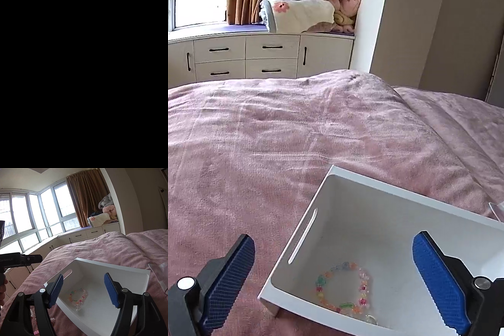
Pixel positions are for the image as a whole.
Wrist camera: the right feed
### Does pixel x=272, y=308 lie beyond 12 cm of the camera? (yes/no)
Yes

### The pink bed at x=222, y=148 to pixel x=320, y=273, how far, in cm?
Approximately 29.8 cm

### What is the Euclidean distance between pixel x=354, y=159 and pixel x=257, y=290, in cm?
Approximately 29.4 cm

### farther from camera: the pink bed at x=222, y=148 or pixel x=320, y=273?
The pink bed at x=222, y=148

